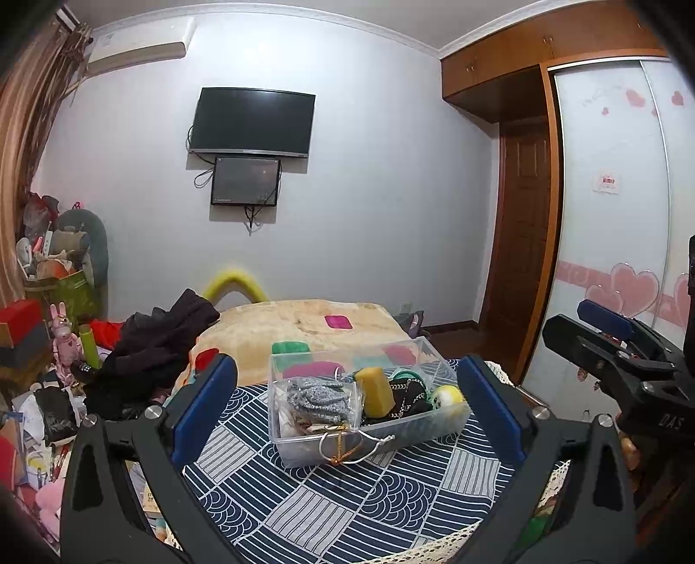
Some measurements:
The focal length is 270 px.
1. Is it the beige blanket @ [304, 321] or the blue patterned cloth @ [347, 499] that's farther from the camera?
The beige blanket.
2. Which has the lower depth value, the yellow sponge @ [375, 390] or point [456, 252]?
The yellow sponge @ [375, 390].
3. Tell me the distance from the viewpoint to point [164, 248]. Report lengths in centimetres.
134.6 cm.
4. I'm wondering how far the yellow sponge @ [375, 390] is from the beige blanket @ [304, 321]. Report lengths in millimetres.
616 mm.
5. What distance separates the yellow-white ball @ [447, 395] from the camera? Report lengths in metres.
0.309 m.
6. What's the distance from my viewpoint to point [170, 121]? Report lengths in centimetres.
115.1 cm.
